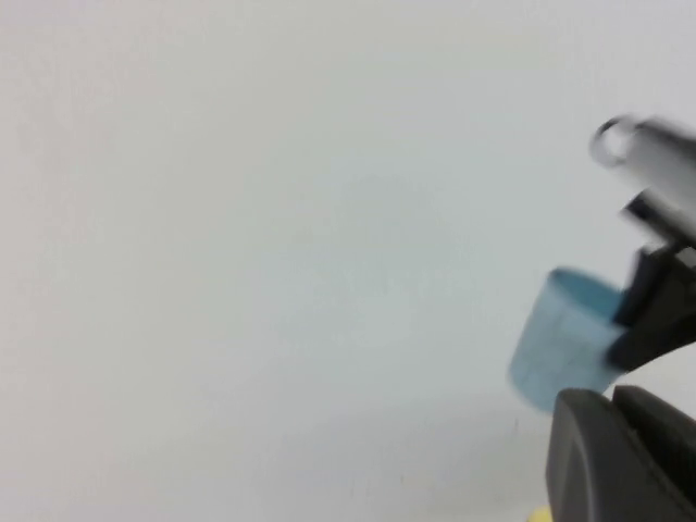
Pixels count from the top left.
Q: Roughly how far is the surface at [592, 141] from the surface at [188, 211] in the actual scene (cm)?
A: 43.3 cm
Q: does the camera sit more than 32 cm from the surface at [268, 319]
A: yes
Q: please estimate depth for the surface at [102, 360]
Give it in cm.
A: 68.5 cm
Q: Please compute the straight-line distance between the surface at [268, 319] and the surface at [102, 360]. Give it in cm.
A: 17.3 cm
